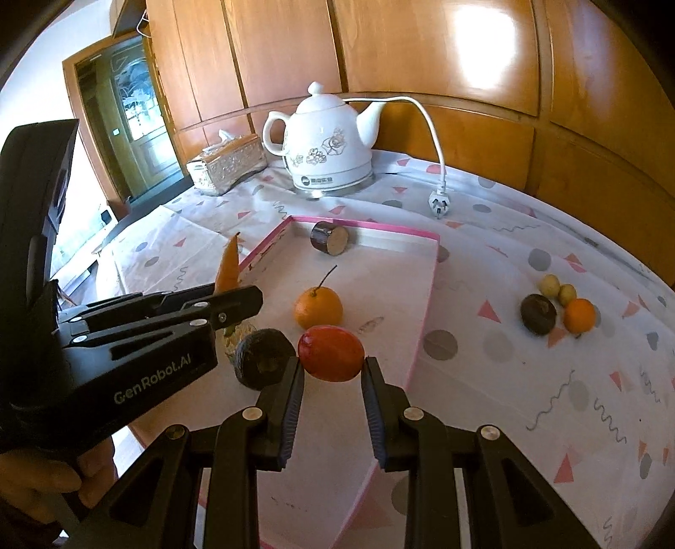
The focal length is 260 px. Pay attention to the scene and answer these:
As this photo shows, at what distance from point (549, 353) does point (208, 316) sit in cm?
27.1

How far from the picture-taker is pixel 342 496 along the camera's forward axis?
0.129m

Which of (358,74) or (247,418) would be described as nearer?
(247,418)

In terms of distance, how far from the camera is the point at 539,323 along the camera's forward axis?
0.179 metres

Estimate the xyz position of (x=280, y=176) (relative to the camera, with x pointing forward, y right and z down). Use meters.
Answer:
(0.519, -0.112, -0.258)

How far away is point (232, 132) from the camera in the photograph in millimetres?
741

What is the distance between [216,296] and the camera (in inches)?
4.96

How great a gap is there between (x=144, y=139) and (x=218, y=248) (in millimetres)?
4244

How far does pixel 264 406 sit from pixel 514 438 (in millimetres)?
181

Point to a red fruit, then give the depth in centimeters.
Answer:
(331, 353), 11.1 centimeters

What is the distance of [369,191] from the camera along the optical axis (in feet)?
1.318

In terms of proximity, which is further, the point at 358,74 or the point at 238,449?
the point at 358,74

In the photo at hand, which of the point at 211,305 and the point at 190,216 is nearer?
the point at 211,305

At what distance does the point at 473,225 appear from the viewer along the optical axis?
30.8cm

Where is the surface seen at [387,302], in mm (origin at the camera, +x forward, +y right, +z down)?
(235, 52, 7)

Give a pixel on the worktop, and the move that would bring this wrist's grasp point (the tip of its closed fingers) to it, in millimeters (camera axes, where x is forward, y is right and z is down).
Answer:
[506,372], offset (43, 144, 28)

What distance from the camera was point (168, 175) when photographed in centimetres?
317.7

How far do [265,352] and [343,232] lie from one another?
0.532 feet

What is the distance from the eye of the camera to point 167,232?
445mm
